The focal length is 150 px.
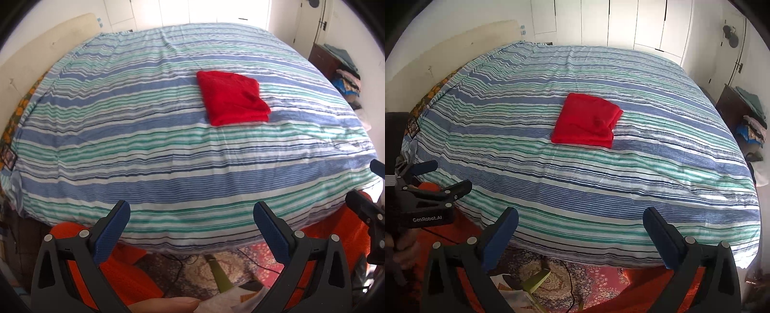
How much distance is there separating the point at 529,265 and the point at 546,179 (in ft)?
1.797

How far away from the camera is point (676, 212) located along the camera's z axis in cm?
30.9

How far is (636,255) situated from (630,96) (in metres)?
0.630

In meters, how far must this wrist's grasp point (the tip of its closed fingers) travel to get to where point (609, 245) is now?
0.204

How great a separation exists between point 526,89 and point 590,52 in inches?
33.22

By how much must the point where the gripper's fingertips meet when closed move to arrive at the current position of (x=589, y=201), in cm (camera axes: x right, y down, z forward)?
(2.2, 4.8, 21.1)

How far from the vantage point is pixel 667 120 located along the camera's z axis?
1.673 ft

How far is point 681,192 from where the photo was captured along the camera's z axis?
342 mm

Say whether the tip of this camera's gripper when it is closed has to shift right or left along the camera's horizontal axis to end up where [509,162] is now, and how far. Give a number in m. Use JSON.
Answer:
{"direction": "left", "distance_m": 0.208}

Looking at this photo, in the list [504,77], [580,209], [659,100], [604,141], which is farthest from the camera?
[504,77]

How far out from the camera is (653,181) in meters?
0.367

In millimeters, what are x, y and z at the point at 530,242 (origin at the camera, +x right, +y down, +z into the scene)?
(-106, 168, 285)

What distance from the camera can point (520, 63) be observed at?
0.971 meters

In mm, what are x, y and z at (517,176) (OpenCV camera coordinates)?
(-167, 30, 377)

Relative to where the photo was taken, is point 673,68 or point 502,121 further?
point 673,68

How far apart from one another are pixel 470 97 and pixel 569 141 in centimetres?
67.3

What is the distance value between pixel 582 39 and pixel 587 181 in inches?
97.23

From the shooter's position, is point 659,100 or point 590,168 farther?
point 659,100

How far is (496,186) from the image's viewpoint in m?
0.349

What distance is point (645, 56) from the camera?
1127 mm

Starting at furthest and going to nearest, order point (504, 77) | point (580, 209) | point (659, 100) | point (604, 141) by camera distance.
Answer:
point (504, 77), point (659, 100), point (604, 141), point (580, 209)

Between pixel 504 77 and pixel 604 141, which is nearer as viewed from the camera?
pixel 604 141

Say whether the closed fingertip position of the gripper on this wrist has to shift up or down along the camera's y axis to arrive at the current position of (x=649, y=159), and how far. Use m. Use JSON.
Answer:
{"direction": "up", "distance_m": 0.057}

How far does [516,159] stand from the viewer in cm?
41.6

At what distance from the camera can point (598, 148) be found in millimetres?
442

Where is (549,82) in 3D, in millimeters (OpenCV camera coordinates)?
(-163, -460, 723)

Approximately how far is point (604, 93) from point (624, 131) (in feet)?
0.855
